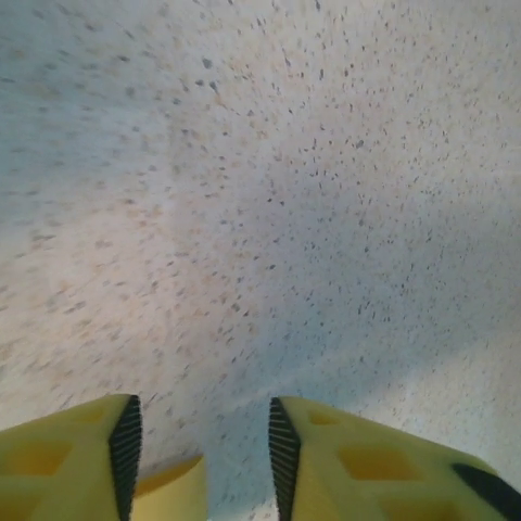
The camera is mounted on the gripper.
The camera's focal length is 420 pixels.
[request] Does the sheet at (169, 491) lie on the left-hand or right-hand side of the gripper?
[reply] left
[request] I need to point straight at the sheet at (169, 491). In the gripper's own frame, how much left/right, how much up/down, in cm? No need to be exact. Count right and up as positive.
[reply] [-1, -9]
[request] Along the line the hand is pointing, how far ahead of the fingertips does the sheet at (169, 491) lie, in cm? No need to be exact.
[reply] 5
